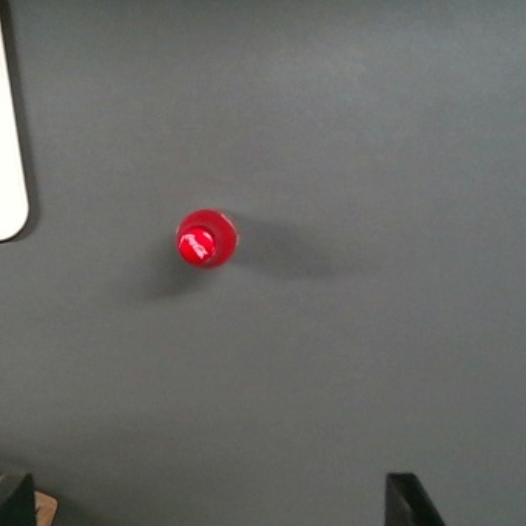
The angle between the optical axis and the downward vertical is 5 degrees.
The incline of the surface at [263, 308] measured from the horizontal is 0 degrees.
